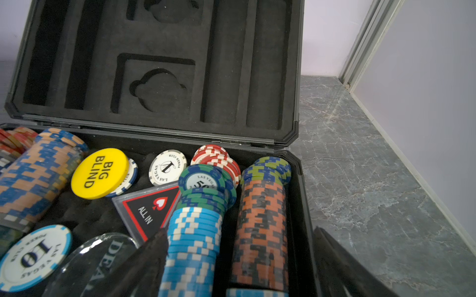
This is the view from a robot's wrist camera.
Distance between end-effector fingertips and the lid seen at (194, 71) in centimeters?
17 cm
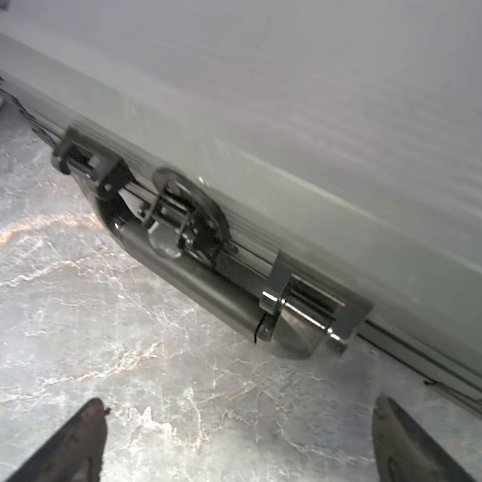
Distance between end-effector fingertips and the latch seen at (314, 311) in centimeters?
4 cm
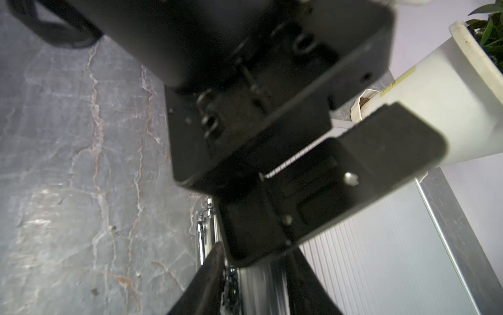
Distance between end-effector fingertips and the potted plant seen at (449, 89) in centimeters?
27 cm
